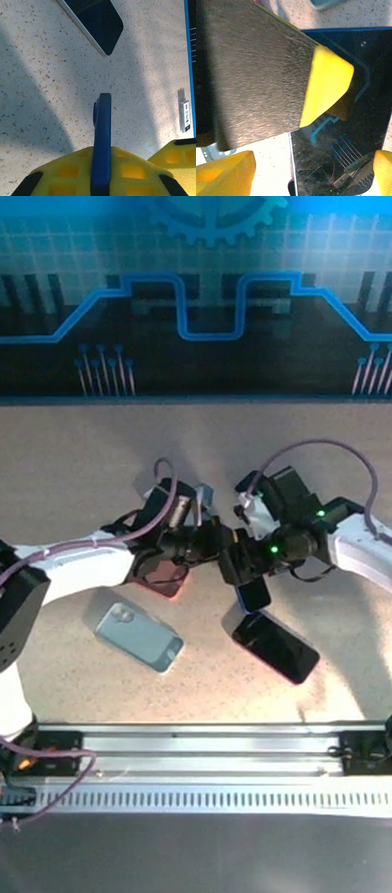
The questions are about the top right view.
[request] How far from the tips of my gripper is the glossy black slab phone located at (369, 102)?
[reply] 4.5 cm.
